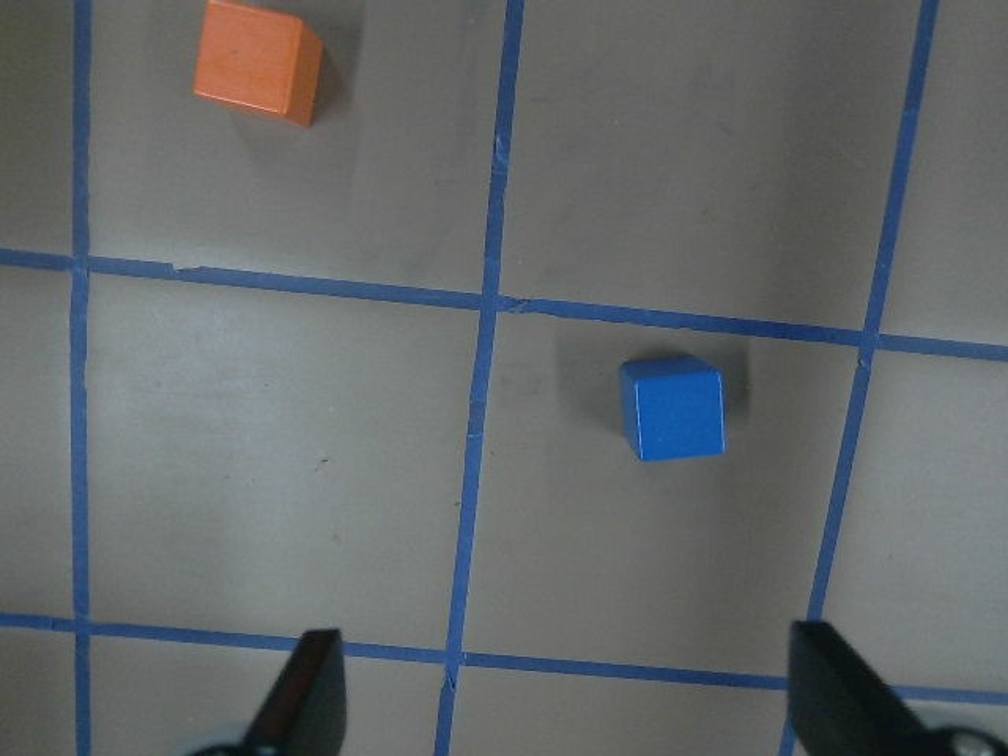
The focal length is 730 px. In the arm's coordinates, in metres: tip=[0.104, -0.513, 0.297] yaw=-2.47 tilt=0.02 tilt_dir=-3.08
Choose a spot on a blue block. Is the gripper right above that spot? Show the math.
Blue block: at (673, 405)
Going straight down, the gripper lands at: (518, 411)
Offset right in the image ≈ 0.085 m
Offset up in the image ≈ 0.009 m
Image right, in the arm's axes = (cos(yaw), sin(yaw)) = (cos(-2.47), sin(-2.47)) = (-0.783, -0.622)
Image up, in the arm's axes = (-sin(yaw), cos(yaw)) = (0.622, -0.783)
Move = offset right × image right + offset up × image up = 0.085 × (-0.783, -0.622) + 0.009 × (0.622, -0.783) = (-0.061, -0.060) m
Goal = tip + move = (0.104, -0.513) + (-0.061, -0.060) = (0.043, -0.573) m
Length of the move = √((-0.061)² + (-0.060)²) = 0.086 m
Lined up (within 0.02 m)? 0.086 ≥ 0.02, so no
